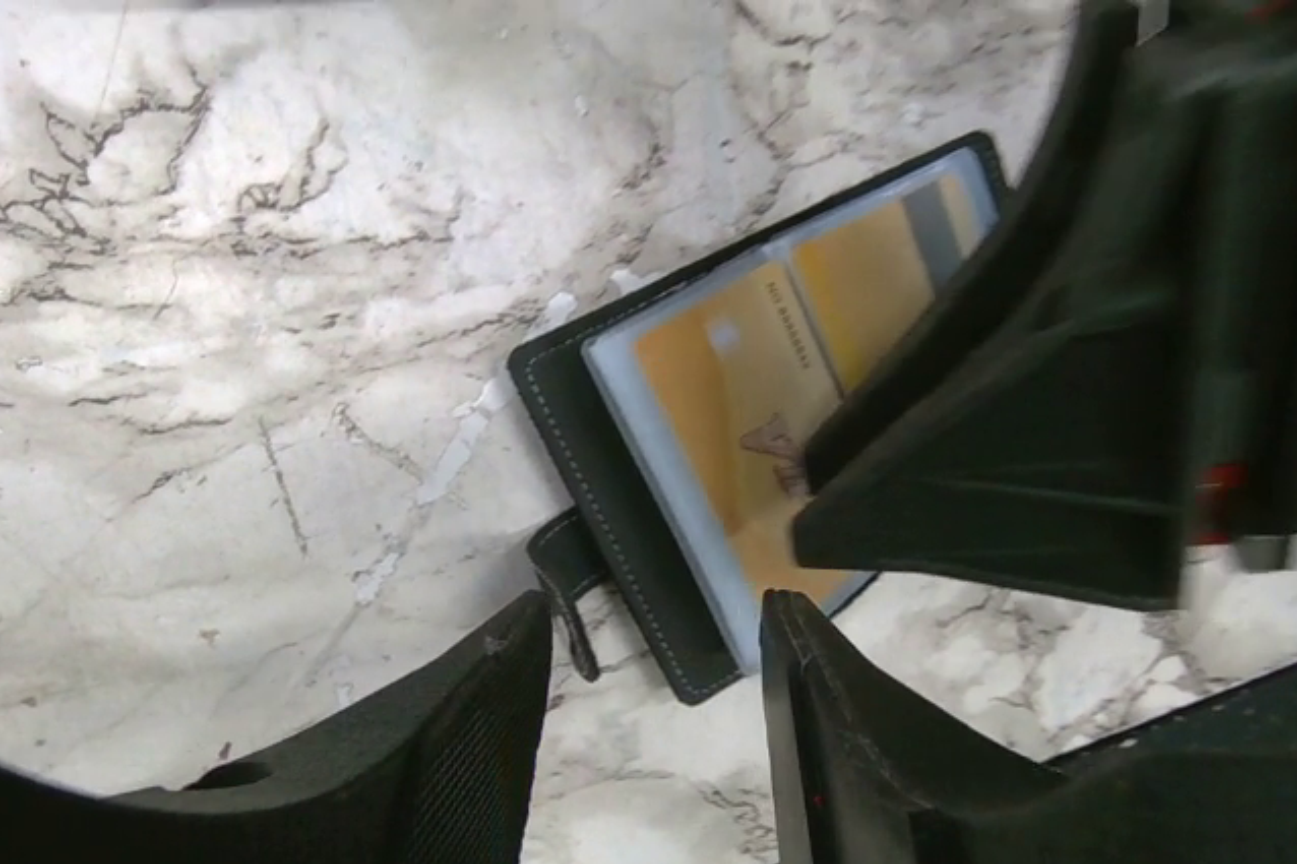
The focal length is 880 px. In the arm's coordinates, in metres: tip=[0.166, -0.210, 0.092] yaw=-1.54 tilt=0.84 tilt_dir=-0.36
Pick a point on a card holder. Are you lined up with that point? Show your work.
Card holder: at (604, 539)
Going straight down, the gripper lands at: (541, 539)
Error right in the picture: about 0.015 m
Error up in the picture: about 0.001 m
Picture right, in the arm's axes = (cos(yaw), sin(yaw)) = (cos(-1.54), sin(-1.54)) = (0.031, -1.000)
Picture up, in the arm's axes = (-sin(yaw), cos(yaw)) = (1.000, 0.031)
Move = error right * picture right + error up * picture up = 0.015 * (0.031, -1.000) + 0.001 * (1.000, 0.031) = (0.001, -0.015) m
Target = tip + move = (0.166, -0.210) + (0.001, -0.015) = (0.167, -0.225) m
Distance to move = sqrt(0.001^2 + (-0.015)^2) = 0.015 m
Lined up (within 0.02 m)? 0.015 < 0.02, so yes
